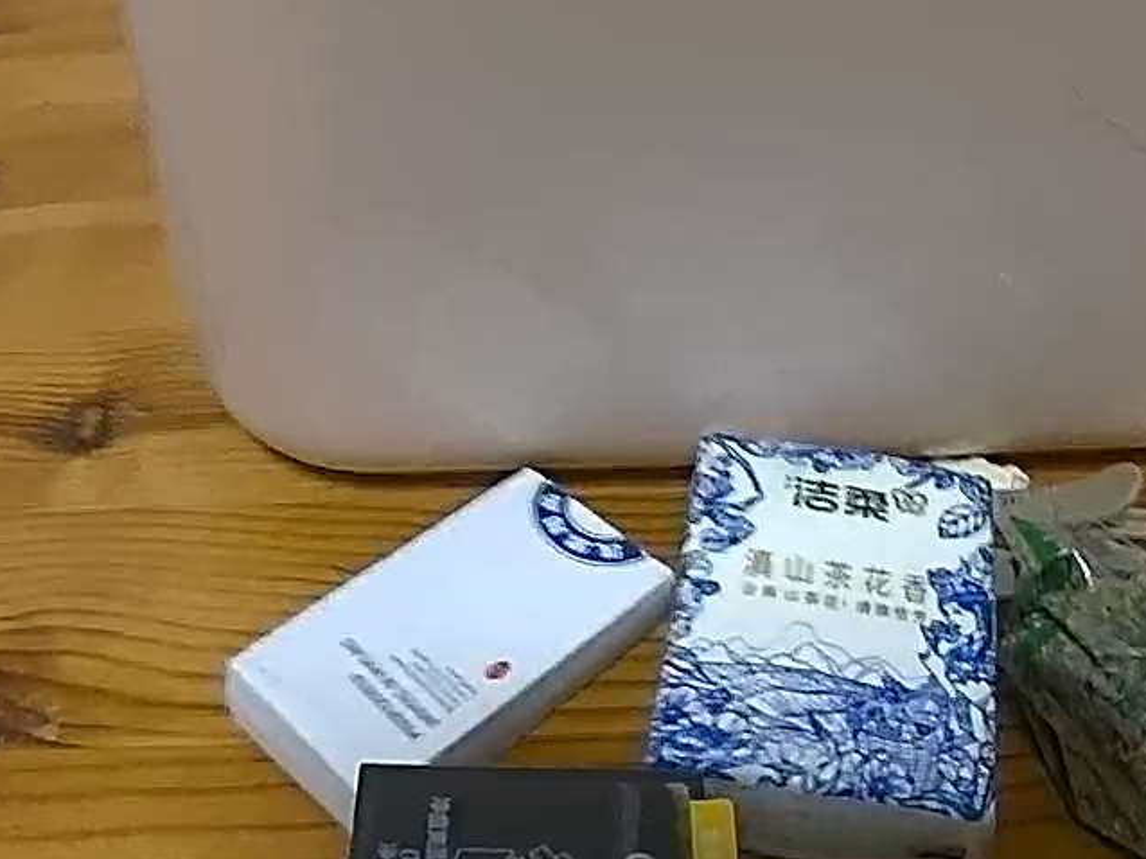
Operator: Which half of a non-mirrored copy of this photo contains the blue-patterned tissue pack, right or left?
Robot: right
Operator: Which side edge, right or left, could the blue-patterned tissue pack reach only after the longer sideways trip?
Robot: left
